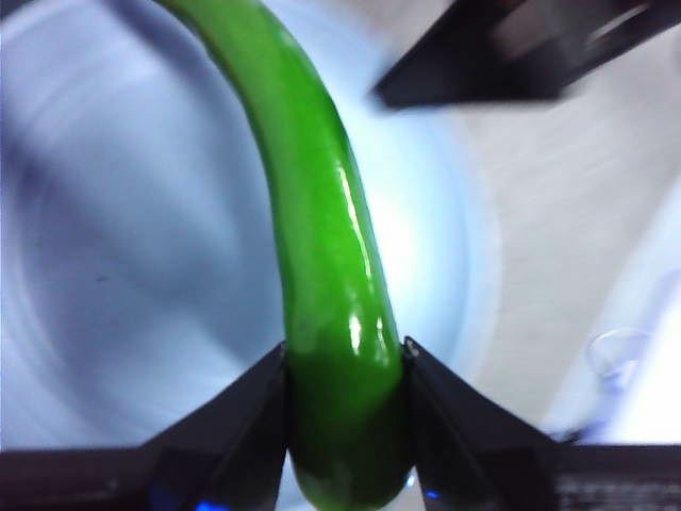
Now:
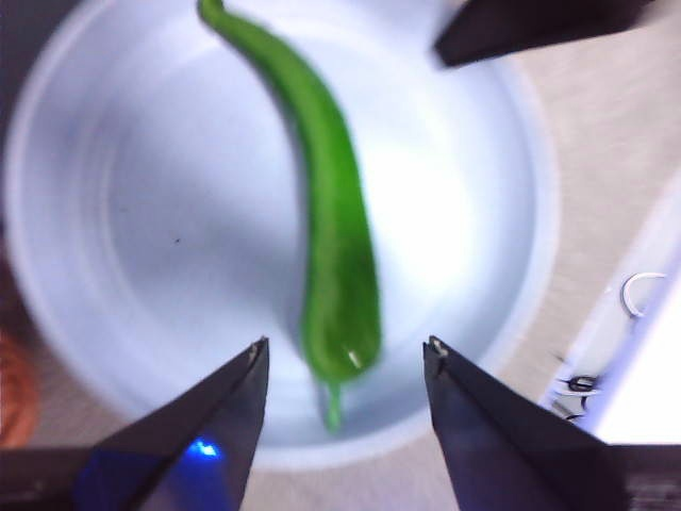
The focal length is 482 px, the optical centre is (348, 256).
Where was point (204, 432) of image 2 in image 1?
on the gripper
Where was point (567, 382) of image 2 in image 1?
hidden
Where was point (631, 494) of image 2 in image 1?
on the gripper
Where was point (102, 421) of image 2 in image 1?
hidden
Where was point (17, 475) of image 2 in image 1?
on the gripper
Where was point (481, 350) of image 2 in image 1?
hidden
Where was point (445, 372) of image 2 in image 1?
on the gripper
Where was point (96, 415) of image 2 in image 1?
hidden
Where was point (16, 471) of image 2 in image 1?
on the gripper
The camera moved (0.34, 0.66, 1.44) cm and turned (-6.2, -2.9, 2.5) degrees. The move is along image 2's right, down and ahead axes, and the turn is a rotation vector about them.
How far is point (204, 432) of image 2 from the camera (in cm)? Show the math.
Match in image 1: it moves with the camera, so can't triangulate
Depth by eye: about 8.6 cm
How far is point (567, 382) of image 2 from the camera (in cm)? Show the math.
Match in image 1: hidden, so can't triangulate
Depth by eye: about 29.5 cm
